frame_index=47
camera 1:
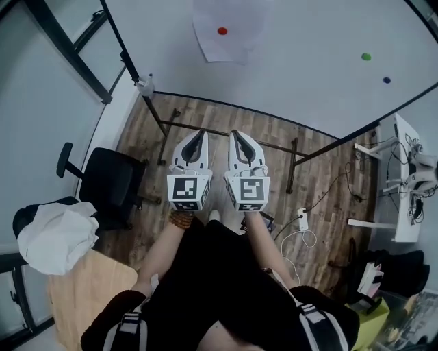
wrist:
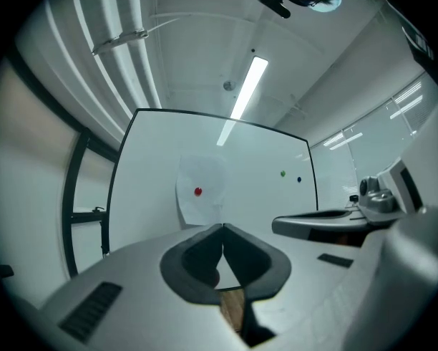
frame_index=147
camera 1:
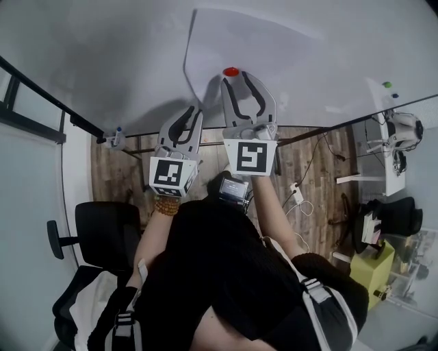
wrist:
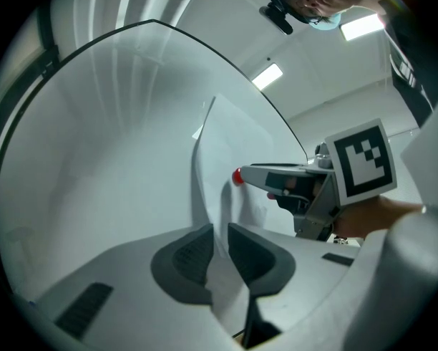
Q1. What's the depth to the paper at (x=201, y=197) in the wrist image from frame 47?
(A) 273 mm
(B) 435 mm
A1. B

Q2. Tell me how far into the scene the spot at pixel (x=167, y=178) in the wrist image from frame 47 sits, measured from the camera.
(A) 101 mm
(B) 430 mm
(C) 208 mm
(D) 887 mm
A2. B

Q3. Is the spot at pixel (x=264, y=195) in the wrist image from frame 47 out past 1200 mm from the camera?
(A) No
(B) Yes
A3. A

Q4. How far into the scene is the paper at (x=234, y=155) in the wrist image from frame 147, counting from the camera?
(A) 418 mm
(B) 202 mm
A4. B

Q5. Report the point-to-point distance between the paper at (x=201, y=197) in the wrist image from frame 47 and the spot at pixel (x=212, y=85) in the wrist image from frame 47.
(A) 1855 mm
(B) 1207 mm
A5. A

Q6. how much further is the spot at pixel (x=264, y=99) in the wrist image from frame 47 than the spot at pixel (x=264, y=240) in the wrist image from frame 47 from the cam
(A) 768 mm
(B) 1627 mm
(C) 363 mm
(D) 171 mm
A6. B

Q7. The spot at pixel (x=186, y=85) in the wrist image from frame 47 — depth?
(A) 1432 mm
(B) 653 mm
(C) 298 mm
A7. A

